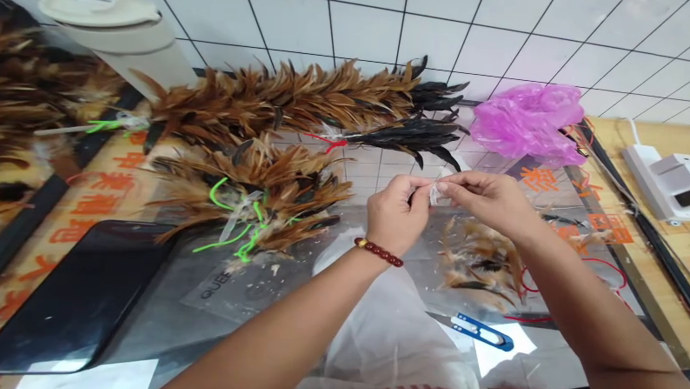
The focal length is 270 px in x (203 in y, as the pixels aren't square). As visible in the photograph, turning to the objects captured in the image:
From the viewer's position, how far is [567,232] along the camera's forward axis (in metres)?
0.337

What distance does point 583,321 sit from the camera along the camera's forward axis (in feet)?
0.710

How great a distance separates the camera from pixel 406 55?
1.401 feet

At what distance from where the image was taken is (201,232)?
36.8cm

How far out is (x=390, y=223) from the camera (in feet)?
0.915

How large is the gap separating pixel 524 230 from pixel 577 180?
331 mm

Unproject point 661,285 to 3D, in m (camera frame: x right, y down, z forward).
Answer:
(0.444, 0.178, 0.290)

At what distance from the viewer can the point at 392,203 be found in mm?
276

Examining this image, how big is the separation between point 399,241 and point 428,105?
327mm

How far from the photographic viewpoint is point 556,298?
0.235m

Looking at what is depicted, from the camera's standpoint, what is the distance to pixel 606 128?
0.492 m

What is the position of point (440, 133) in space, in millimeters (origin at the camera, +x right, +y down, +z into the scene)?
(140, -122, 388)

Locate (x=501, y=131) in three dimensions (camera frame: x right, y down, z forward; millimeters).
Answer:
(248, -135, 390)

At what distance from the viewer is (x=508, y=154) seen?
0.398 m
